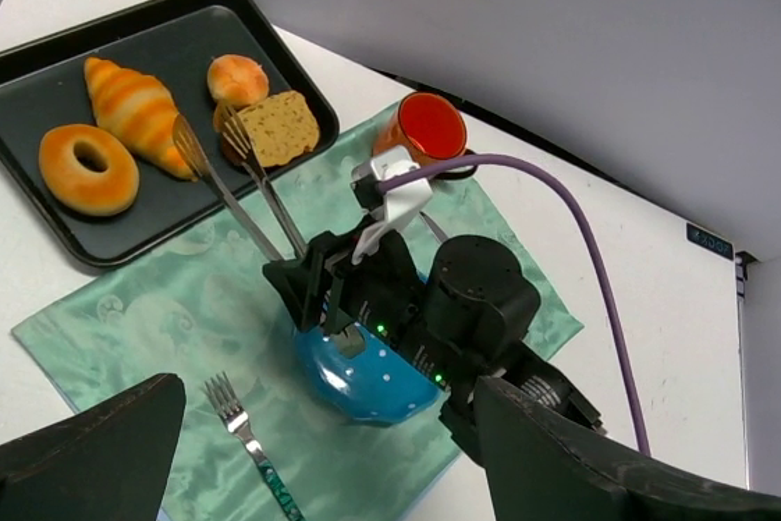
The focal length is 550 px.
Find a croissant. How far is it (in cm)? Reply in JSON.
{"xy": [134, 110], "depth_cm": 53.7}
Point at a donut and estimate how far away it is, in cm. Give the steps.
Position in the image: (88, 169)
Endpoints: (89, 126), (89, 216)
Span in the image = 216 − 126 = 90 px
Physical span ≈ 9.0 cm
Depth = focal length × physical span ÷ span in the image = 550 × 9.0 ÷ 90 = 55.0 cm
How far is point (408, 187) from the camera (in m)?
0.38
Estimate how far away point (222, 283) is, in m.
0.57
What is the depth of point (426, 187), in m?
0.39
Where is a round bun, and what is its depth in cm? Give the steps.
Position in the image: (235, 80)
Endpoints: (208, 81), (269, 81)
Span in the image = 269 − 208 = 61 px
Physical span ≈ 6.8 cm
Depth = focal length × physical span ÷ span in the image = 550 × 6.8 ÷ 61 = 61.3 cm
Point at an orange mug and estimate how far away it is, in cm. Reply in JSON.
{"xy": [428, 127], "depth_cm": 62.2}
